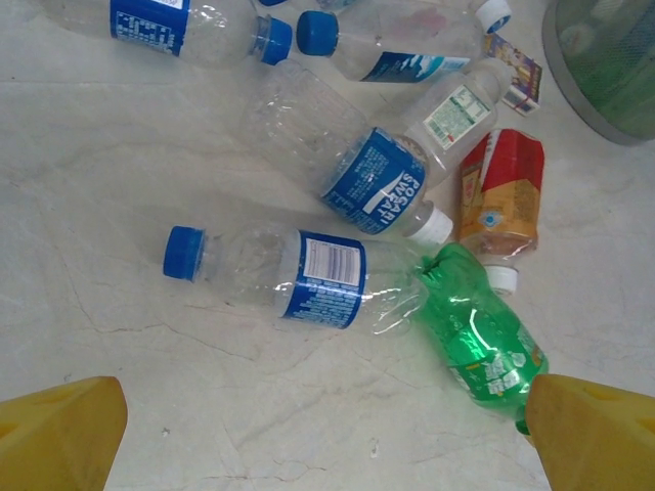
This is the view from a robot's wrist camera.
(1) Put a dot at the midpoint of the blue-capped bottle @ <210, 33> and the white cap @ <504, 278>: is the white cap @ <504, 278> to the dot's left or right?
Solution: Right.
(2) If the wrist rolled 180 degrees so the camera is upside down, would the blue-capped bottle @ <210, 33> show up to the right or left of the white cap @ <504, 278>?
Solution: Right.
